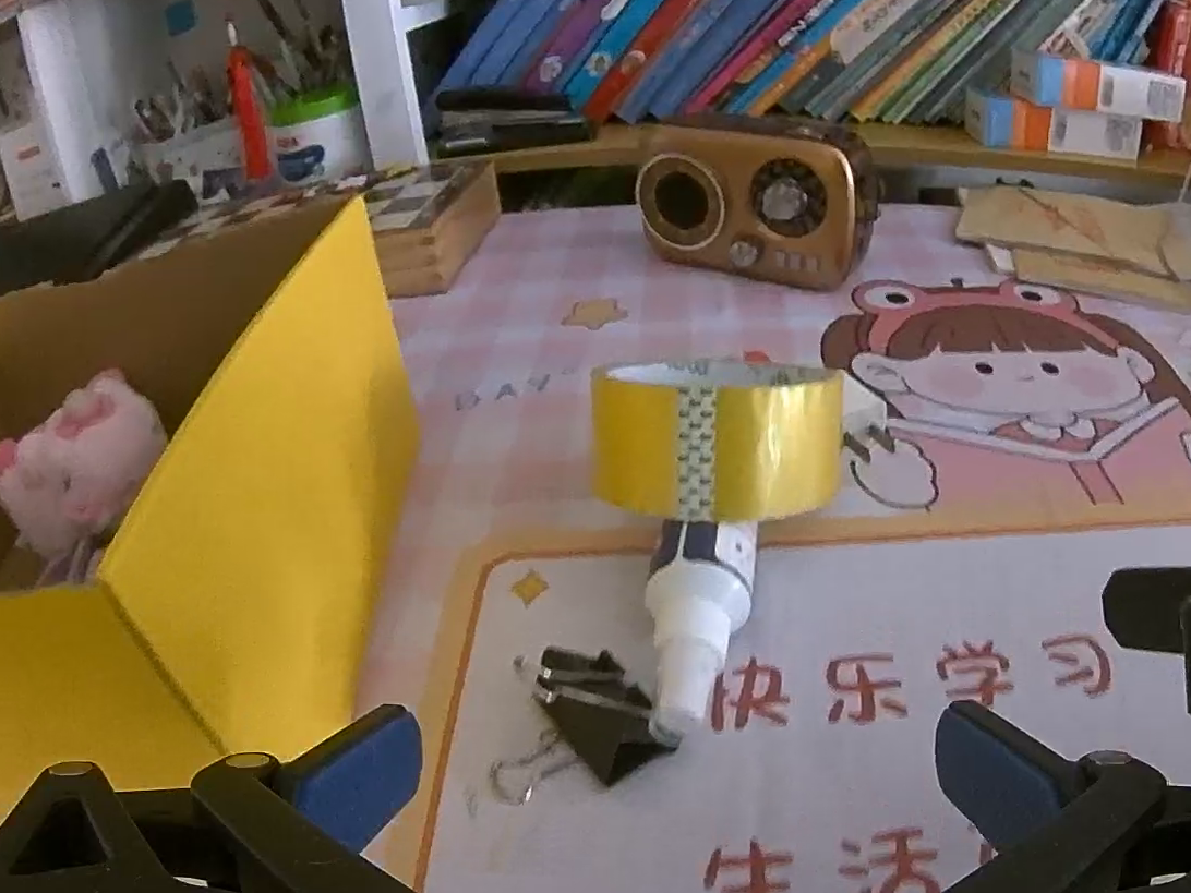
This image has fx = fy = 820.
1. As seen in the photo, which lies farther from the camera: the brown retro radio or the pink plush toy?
The brown retro radio
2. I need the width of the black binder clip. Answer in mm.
27 millimetres
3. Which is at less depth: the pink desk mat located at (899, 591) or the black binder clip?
The black binder clip
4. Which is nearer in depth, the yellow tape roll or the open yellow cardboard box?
The open yellow cardboard box
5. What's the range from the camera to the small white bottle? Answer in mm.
234 millimetres
